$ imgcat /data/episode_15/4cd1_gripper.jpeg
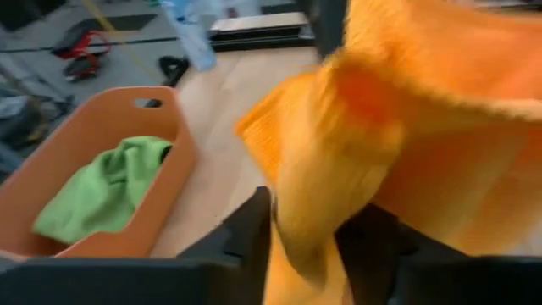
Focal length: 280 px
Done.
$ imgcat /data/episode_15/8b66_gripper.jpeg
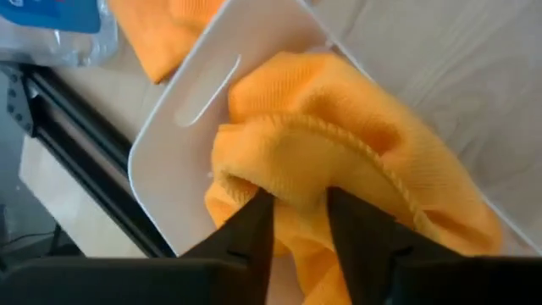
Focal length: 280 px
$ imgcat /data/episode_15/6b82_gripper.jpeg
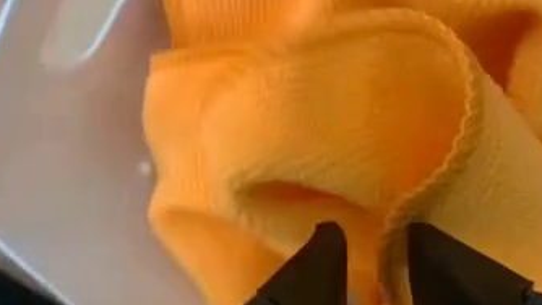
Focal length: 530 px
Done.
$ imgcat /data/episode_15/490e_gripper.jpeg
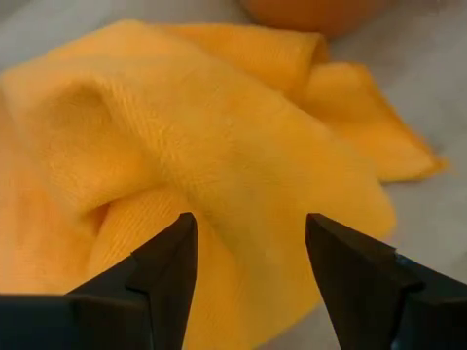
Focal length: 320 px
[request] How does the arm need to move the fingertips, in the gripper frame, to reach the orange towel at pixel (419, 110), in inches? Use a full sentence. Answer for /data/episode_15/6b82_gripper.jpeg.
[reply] To land the fingertips on the orange towel at pixel (419, 110), translate the gripper 0.4 inches right, 1.1 inches up and 0.6 inches forward.
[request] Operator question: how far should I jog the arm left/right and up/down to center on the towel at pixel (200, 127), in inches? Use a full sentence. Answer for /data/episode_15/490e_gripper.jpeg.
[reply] Aiming the tool tip at the towel at pixel (200, 127) without moving forward requires 0.7 inches left and 1.2 inches up.
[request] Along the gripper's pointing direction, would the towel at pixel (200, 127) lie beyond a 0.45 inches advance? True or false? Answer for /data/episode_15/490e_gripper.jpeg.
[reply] True
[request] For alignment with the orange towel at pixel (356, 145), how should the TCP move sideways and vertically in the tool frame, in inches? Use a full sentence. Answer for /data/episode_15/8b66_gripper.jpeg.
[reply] The alignment correction needed for the orange towel at pixel (356, 145) in the gripper frame is 0.8 inches right and 1.0 inches up.
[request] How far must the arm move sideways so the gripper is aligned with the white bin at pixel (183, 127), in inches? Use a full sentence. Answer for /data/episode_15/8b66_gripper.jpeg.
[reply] The lateral shift required before the jaws line up with the white bin at pixel (183, 127) is 2.6 inches left.
